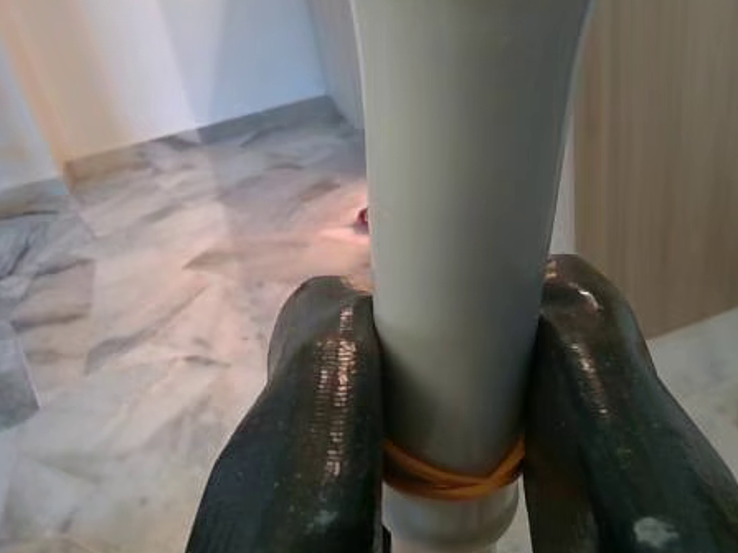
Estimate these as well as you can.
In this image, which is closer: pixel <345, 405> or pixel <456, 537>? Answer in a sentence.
Of pixel <345, 405> and pixel <456, 537>, the one in front from the camera's view is pixel <345, 405>.

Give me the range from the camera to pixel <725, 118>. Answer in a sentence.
Pixel <725, 118> is at a depth of 107.4 cm.

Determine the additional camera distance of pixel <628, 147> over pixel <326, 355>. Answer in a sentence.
The depth of pixel <628, 147> exceeds that of pixel <326, 355> by 96.2 cm.

